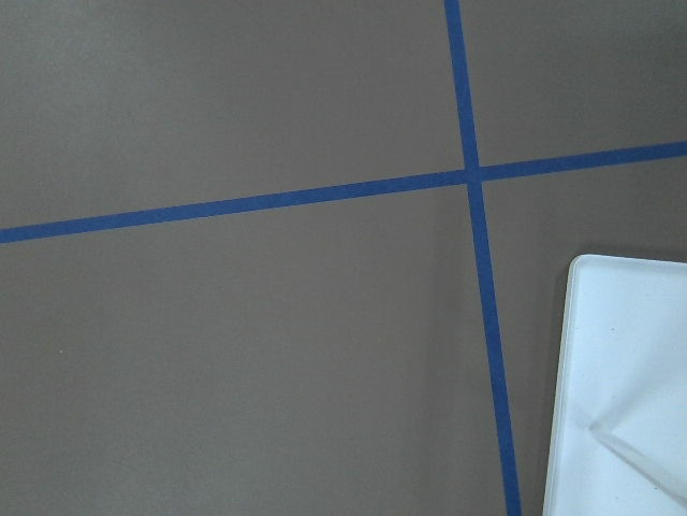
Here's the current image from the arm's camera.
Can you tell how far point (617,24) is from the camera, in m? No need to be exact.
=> Approx. 0.34 meters.
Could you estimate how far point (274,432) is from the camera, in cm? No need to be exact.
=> Approx. 36 centimeters.
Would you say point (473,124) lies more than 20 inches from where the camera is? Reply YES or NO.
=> NO.
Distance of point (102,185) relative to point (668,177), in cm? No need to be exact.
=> Approx. 40 centimeters.
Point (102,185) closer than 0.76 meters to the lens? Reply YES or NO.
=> YES.
